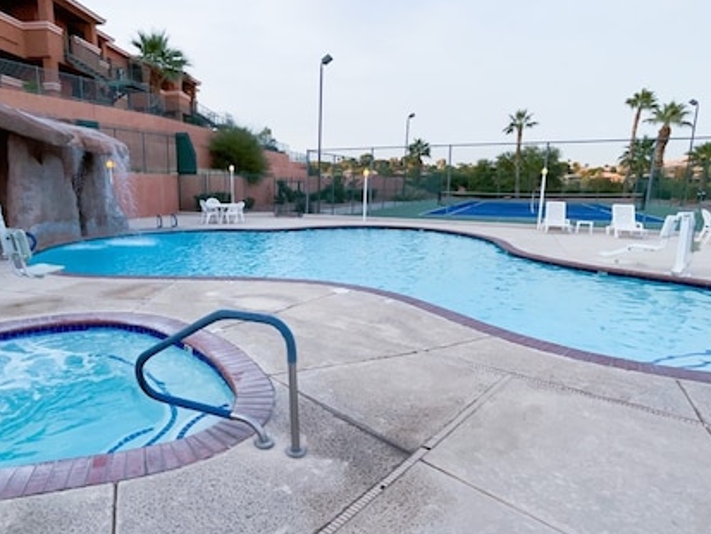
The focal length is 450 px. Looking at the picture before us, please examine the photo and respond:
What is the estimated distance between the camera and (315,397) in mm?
2971

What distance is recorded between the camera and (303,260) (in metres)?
10.4

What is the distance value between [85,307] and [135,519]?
3824 mm

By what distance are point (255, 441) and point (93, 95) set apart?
22920 mm

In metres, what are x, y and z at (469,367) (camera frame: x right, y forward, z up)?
(0.84, 3.64, -0.78)

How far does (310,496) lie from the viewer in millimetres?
2002

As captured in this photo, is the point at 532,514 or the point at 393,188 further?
the point at 393,188

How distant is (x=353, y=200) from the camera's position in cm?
1955

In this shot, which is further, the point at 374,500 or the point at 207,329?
the point at 207,329

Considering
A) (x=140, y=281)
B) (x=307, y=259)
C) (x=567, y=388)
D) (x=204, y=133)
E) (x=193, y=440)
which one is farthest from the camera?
(x=204, y=133)

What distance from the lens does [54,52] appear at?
20.7 m

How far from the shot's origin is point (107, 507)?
1806 mm

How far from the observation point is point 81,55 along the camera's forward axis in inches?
898

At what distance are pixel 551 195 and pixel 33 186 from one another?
22.3m

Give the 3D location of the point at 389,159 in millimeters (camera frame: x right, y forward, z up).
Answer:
(1326, 20085, 4690)

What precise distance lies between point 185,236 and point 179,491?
39.5ft

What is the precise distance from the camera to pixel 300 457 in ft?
7.52

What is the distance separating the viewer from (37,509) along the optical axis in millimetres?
1744

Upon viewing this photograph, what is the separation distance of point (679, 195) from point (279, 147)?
2632 centimetres

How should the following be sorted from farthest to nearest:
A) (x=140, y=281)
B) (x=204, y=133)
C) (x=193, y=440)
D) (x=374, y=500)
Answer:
(x=204, y=133)
(x=140, y=281)
(x=193, y=440)
(x=374, y=500)

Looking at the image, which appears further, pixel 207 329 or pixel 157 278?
pixel 157 278

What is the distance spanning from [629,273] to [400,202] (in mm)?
13800

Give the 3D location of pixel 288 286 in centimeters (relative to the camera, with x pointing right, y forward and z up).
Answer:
(-98, 622, -28)
